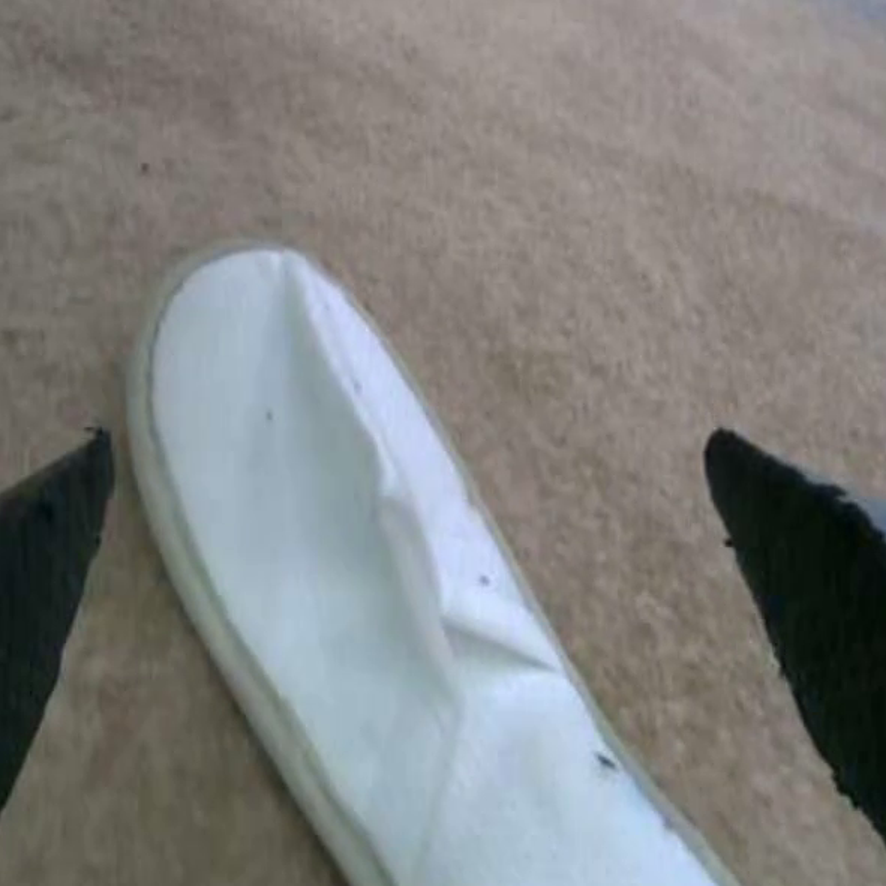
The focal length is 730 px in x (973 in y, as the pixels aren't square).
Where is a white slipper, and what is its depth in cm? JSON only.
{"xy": [356, 595], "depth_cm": 21.6}
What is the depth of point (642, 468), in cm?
32.4
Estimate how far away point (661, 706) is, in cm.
25.9
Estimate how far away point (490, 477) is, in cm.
29.3
